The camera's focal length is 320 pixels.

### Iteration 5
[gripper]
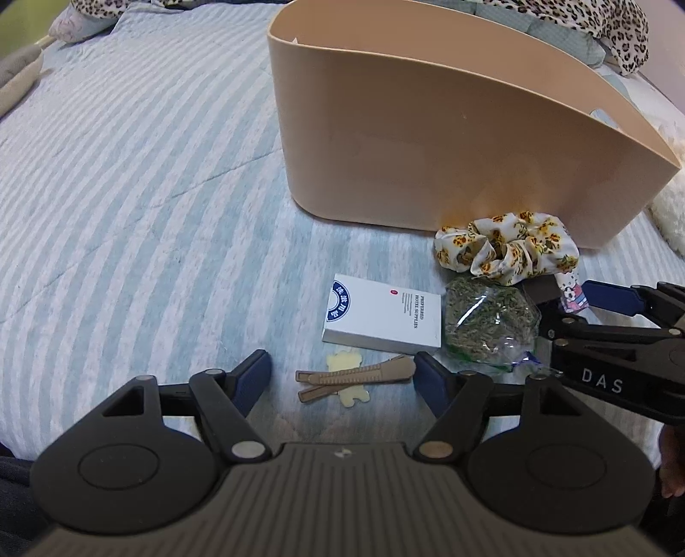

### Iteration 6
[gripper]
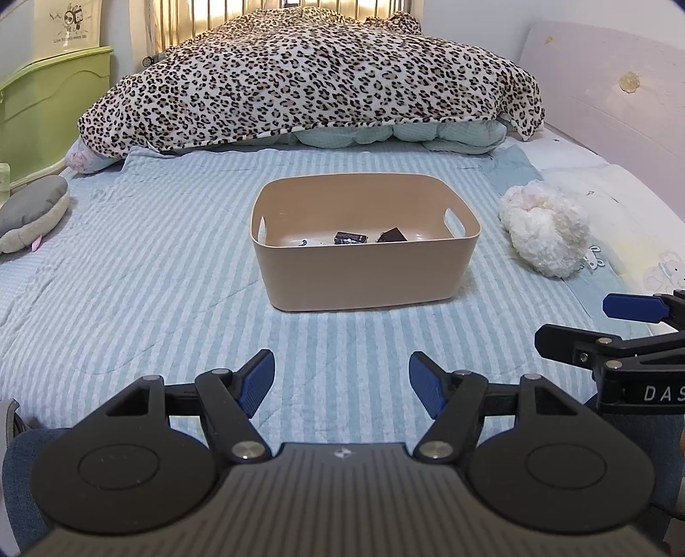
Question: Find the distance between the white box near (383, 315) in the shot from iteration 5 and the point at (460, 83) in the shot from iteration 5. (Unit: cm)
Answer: 11.1 centimetres

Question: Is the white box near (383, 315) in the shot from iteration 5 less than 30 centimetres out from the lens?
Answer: yes

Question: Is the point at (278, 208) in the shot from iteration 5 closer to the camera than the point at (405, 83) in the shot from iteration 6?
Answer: yes

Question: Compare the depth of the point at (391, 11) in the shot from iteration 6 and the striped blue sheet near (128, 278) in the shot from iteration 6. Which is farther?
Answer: the point at (391, 11) in the shot from iteration 6

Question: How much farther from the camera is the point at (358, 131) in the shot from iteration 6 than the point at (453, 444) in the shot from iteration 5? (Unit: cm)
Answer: 81.3 centimetres

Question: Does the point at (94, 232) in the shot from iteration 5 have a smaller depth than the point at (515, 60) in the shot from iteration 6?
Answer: yes

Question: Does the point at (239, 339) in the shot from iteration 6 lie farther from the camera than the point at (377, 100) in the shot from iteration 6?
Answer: no

